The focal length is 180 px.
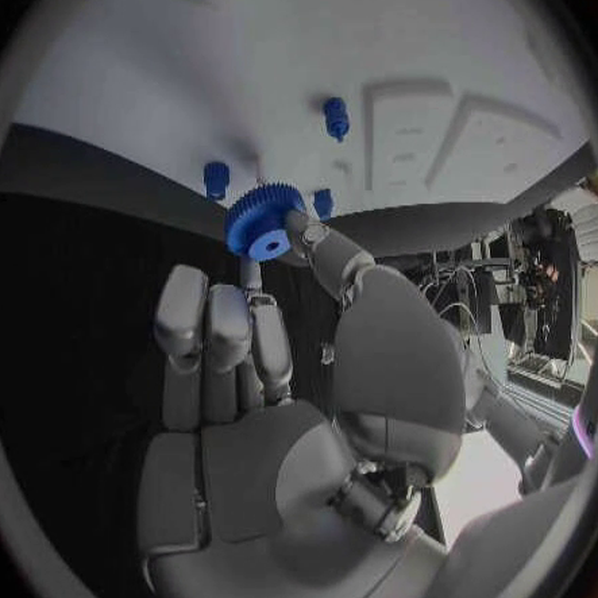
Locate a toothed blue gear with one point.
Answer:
[259, 223]

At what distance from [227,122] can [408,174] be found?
0.162m

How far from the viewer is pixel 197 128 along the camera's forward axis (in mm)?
87

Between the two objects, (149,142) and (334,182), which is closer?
(149,142)

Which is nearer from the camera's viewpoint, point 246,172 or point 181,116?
point 181,116

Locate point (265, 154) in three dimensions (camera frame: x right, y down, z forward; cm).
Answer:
(-2.6, -9.2, 12.6)

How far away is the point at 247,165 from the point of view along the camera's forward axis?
5.32 inches

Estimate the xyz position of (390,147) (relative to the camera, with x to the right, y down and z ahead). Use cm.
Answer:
(7.1, -9.2, 11.1)

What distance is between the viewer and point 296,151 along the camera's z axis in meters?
0.127

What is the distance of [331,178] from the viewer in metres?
0.167

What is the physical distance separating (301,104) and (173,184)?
5.39 inches

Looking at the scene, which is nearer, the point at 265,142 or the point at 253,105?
the point at 253,105

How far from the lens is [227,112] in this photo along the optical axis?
0.272ft

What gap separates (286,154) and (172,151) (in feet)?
0.295

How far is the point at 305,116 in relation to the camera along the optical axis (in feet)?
0.311

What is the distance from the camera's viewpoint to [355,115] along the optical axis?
0.093 meters

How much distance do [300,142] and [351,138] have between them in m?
0.039

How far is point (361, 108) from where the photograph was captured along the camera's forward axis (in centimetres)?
8.7
